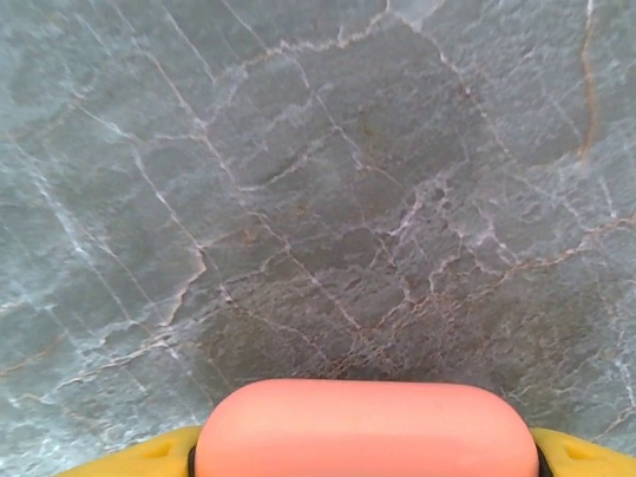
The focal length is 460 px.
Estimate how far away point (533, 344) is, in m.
0.095
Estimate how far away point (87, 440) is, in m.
0.109
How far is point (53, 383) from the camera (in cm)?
10.5
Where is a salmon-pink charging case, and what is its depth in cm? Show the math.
Pixel: (321, 472)
Edge pixels: (195, 472), (537, 472)
Size in the image = 537 - 195 = 342 px
Physical size: about 5.4 cm
Depth = focal length * physical size / size in the image = 460 * 5.4 / 342 = 7.3 cm
